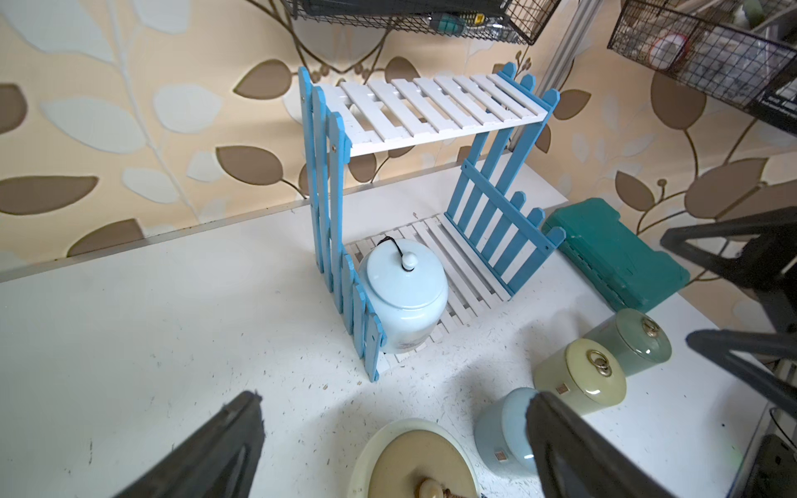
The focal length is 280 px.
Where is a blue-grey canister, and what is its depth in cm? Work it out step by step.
Location: (502, 440)
Edges: (505, 477), (506, 396)
Span in the image = √((506 - 505)² + (477 - 396)²) = 81 px
Actual span ≈ 8.8 cm
Distance = focal length × actual span / span in the image = 280 × 8.8 / 81 = 30.4 cm
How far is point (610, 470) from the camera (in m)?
0.062
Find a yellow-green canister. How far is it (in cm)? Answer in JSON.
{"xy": [582, 374], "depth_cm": 35.2}
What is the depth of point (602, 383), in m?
0.346
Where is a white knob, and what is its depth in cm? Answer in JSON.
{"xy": [408, 260], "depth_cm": 32.6}
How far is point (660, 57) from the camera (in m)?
0.493
